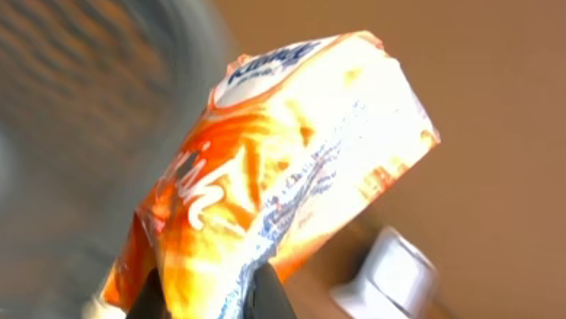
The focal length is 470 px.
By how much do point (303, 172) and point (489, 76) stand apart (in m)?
0.514

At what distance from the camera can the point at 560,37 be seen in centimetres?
49.0

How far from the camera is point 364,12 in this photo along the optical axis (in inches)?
20.61

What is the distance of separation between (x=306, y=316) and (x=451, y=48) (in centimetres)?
39.1

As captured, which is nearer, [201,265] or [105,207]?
[201,265]

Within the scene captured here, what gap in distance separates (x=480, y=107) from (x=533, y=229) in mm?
249

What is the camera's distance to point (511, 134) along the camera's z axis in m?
0.605

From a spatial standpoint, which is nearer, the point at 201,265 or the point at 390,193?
the point at 201,265

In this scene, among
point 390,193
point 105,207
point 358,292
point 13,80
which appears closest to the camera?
point 13,80

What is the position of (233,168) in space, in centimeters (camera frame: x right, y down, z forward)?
(-0.9, 0.2, 8.8)

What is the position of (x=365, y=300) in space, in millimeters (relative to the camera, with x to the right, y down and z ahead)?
(112, 195, 697)

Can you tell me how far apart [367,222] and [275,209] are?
0.757 metres

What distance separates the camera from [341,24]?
0.543 m

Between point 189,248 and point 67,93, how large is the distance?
0.929 ft

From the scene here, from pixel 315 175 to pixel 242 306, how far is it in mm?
30

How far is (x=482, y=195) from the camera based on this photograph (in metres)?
0.705

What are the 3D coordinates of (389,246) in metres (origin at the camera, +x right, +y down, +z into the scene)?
(0.148, 0.123, 0.716)

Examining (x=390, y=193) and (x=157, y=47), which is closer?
(x=157, y=47)

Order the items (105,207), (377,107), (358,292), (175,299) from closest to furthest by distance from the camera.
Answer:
(175,299) < (377,107) < (105,207) < (358,292)

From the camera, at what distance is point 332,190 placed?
0.334ft

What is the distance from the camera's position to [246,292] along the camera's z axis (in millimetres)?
82

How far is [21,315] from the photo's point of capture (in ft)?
1.315

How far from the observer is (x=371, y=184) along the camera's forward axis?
0.345 ft
